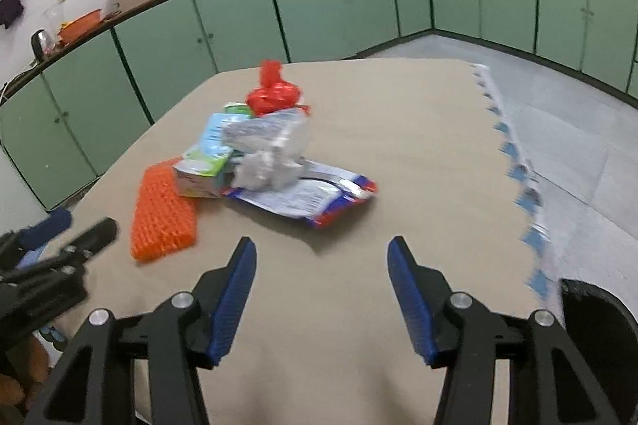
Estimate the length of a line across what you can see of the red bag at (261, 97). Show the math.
Physical size ≈ 5.6 cm
Endpoints: (249, 107), (284, 80)
Apparent size = sqrt((284 - 249)^2 + (107 - 80)^2) = 44 px
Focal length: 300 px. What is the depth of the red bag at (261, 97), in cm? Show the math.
Distance = focal length * physical size / apparent size = 300 * 5.6 / 44 = 38.2 cm
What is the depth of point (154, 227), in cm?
24.2
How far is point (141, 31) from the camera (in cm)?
111.3
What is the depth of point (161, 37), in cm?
118.8
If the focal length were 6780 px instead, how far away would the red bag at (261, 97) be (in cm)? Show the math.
Distance = focal length * physical size / apparent size = 6780 * 5.6 / 44 = 862.9 cm
